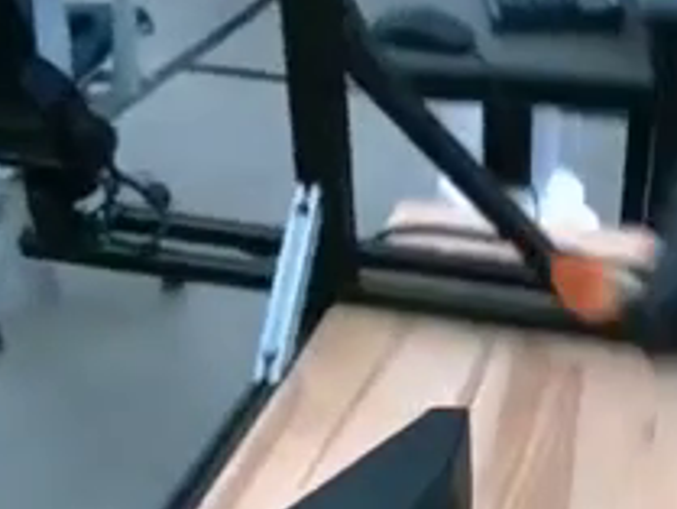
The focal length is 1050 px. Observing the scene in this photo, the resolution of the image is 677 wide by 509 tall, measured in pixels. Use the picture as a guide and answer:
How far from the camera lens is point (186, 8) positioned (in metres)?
4.673

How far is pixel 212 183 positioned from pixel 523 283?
8.026 feet

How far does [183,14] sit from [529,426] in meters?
4.031

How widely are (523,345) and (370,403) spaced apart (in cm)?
14.8

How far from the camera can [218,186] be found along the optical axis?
329.1 cm

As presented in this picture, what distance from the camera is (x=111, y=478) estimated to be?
2.313m

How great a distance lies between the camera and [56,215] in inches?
40.85

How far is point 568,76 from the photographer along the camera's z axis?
1285 millimetres

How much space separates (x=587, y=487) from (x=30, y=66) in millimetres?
571

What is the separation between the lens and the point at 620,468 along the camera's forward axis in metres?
0.743

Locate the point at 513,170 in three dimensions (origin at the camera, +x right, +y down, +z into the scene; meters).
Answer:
(0.422, -0.200, 2.493)

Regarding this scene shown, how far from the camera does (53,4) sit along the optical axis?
2.218 meters

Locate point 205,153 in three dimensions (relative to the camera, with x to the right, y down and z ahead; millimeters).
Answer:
(-392, -313, 3490)

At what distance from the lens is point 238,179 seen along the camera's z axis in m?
3.328

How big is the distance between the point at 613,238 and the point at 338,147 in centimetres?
31.9

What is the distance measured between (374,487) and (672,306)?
0.429ft

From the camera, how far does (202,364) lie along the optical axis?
103.97 inches

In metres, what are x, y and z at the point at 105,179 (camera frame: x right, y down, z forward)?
(-0.208, -0.068, 1.052)
